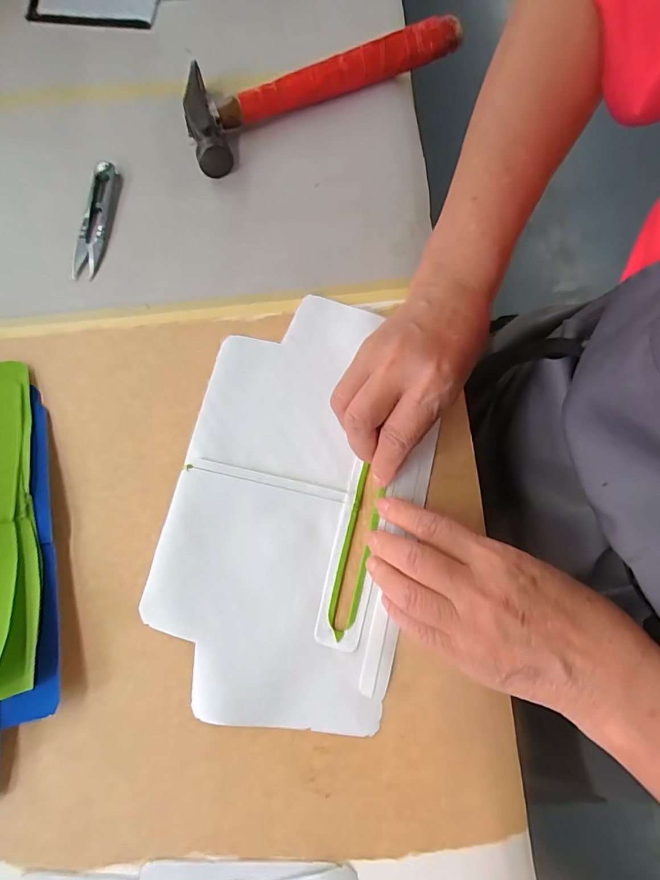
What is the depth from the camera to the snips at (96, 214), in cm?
35.1
